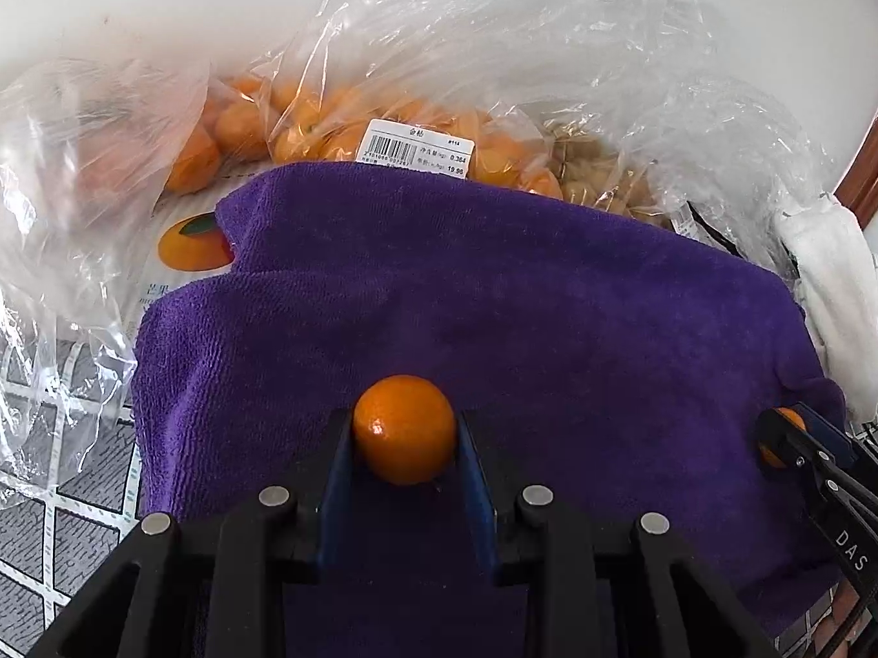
Input: Can I get the width of the orange at (404, 424), in centimeters? Return JSON.
Output: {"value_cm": 2.8}
Input: Camera distance of the orange at (404, 424), in centimeters? Return JSON.
Output: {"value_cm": 10.5}
Input: The white price sticker at (390, 144) is how far from the purple towel at (620, 354), in centimeters? Return JSON.
Output: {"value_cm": 15.2}
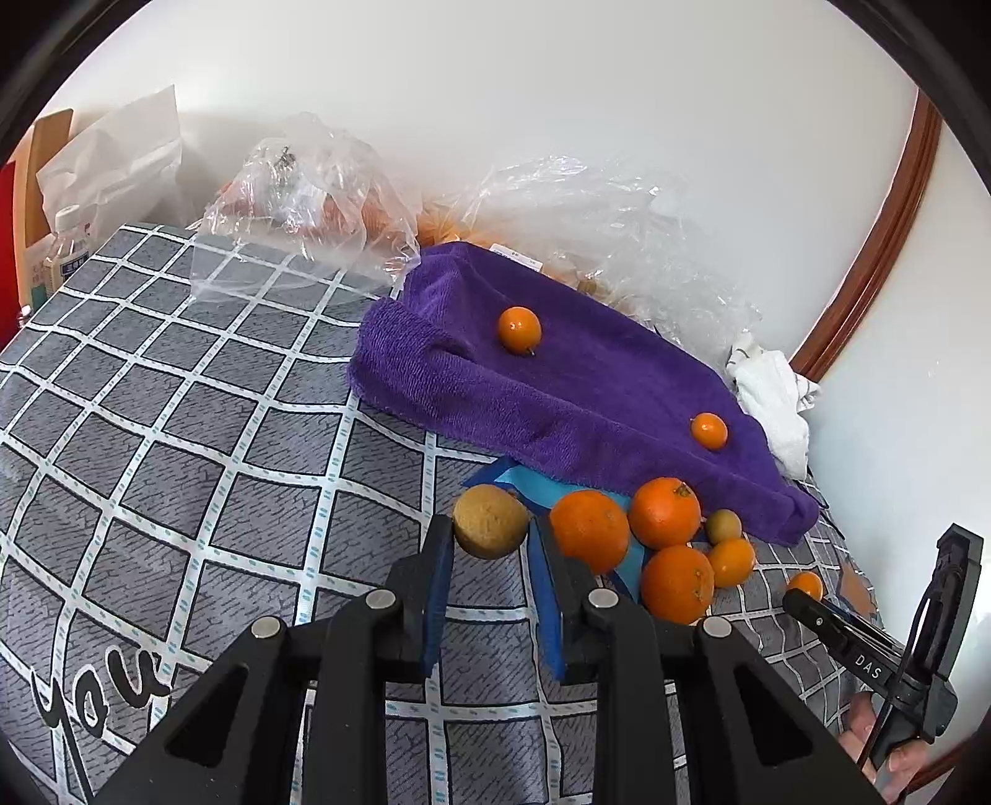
Input: Can I get the width of the small round tan-brown fruit at (490, 518), in centimeters? Return JSON.
Output: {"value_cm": 2.4}
Input: Camera distance of the purple towel at (435, 367), in centimeters? Return JSON.
Output: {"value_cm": 16.2}
Input: The white cloth at (772, 392) is how far from the small round tan-brown fruit at (490, 518), in centimeters? Return JSON.
Output: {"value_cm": 46.7}
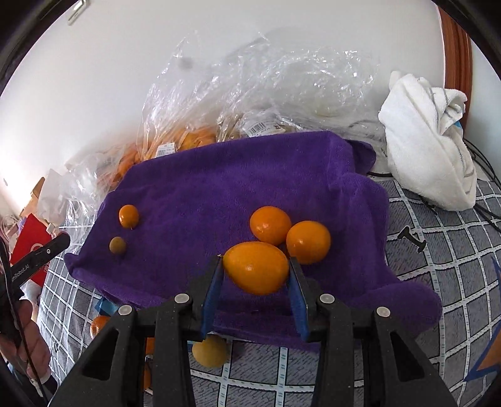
Input: Can I get the width of the yellow fruit at (256, 266), in centimeters? Return JSON.
Output: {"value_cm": 3.7}
Input: Camera distance of the orange at (308, 239), in centimeters? Return JSON.
Output: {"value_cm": 13.2}
Input: The yellow fruit at (256, 266) is how far from the purple towel at (195, 199), in centimeters? Return JSON.
Output: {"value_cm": 15.6}
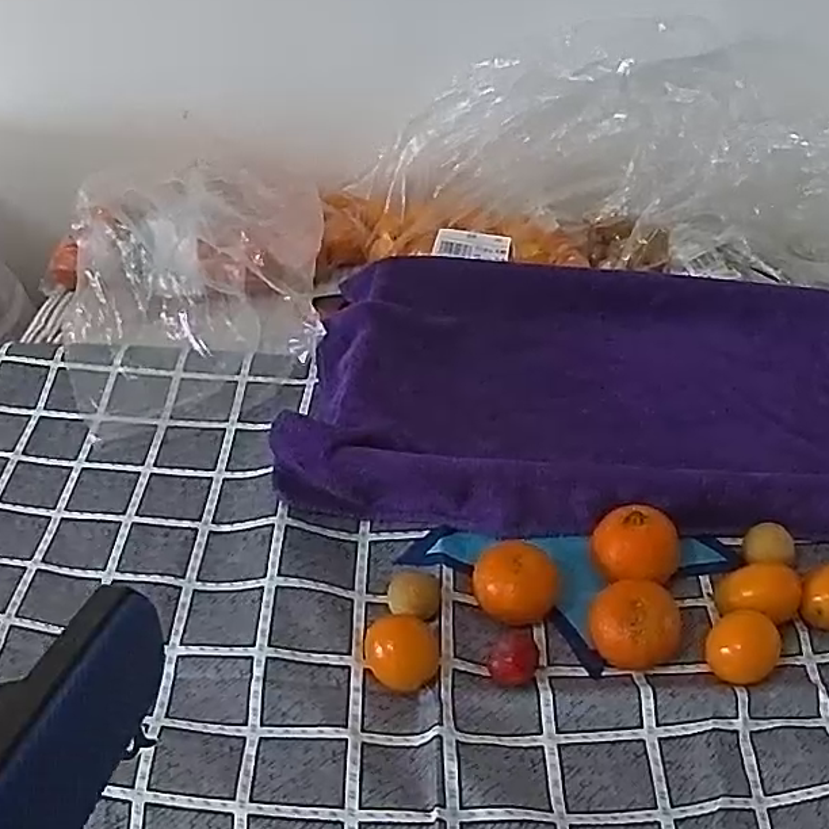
Input: Camera distance of the small red fruit at (512, 660), in centimeters? Return JSON.
Output: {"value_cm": 33.6}
Input: The small red fruit at (512, 660) is how far from the orange at (633, 623), in centimeters? Return JSON.
Output: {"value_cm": 5.4}
